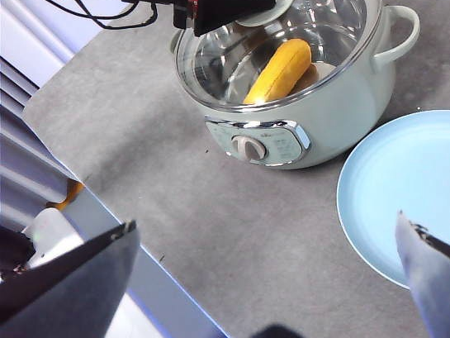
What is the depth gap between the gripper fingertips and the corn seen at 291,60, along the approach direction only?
About 13.8 in
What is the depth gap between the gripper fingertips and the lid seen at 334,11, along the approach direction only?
About 15.1 in
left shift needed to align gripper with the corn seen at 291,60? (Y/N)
N
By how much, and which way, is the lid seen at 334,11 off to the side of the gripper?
3.2 in to the right
